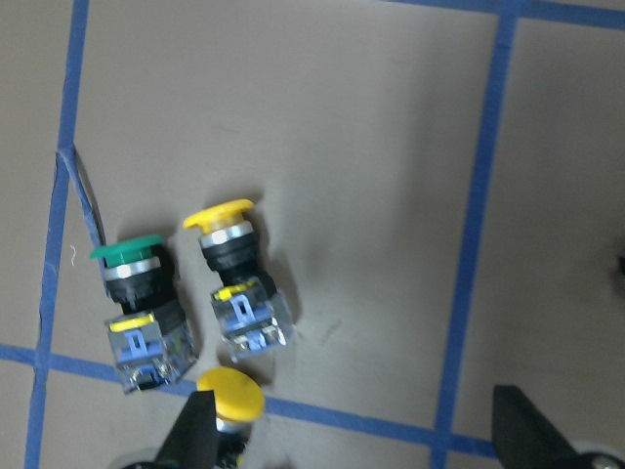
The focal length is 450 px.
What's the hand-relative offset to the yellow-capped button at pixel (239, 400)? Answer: Shift 0.053 metres left, 0.038 metres down and 0.076 metres forward.
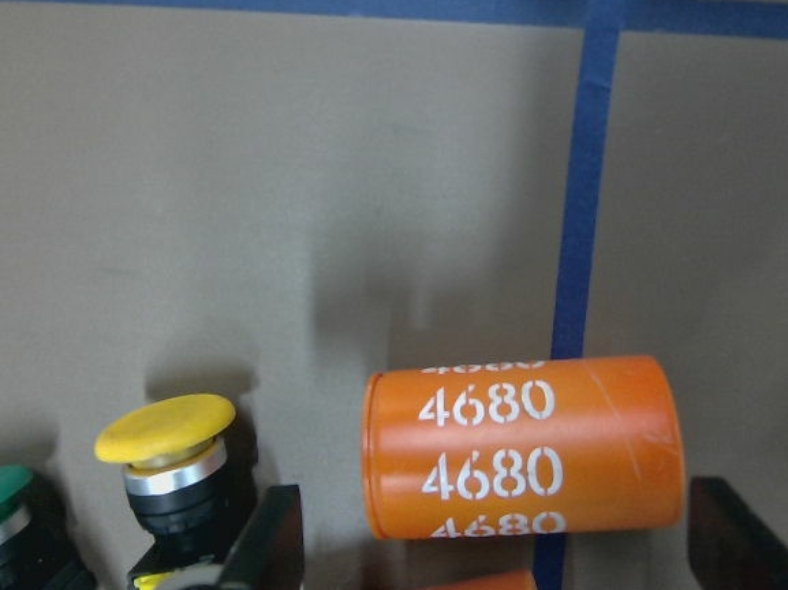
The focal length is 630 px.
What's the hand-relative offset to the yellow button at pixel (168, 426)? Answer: Shift 0.090 metres left, 0.010 metres up and 0.020 metres forward.
